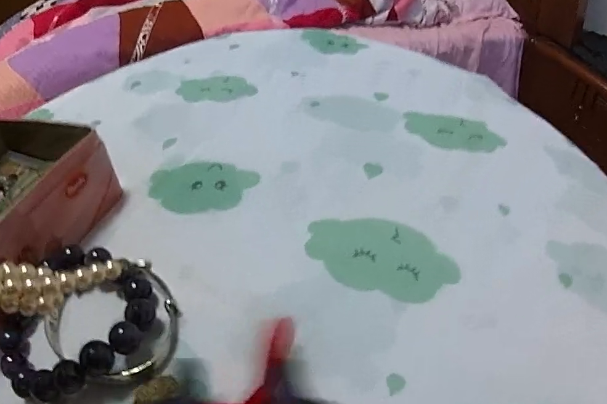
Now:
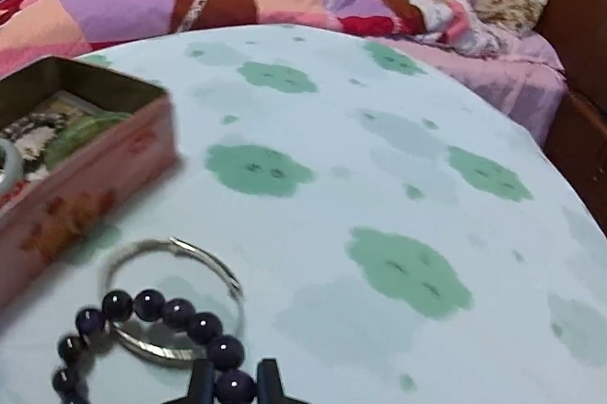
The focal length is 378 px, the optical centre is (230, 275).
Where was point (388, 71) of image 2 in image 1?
[329, 55]
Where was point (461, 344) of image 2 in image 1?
[454, 324]
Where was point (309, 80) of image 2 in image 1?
[248, 84]
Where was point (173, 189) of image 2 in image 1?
[120, 225]
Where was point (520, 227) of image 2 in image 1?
[499, 178]
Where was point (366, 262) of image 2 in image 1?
[327, 256]
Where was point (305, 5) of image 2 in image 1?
[248, 15]
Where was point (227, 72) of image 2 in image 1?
[164, 96]
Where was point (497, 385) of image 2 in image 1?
[506, 360]
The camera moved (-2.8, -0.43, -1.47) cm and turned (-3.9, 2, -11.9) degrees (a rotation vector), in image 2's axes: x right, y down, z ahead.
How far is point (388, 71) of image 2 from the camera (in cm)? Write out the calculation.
In image 1: (329, 55)
Lens distortion: too large to triangulate
Depth by eye ≈ 29.0 cm
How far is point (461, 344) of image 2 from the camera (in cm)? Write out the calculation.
In image 1: (454, 324)
Lens distortion: too large to triangulate
Depth by eye ≈ 15.1 cm
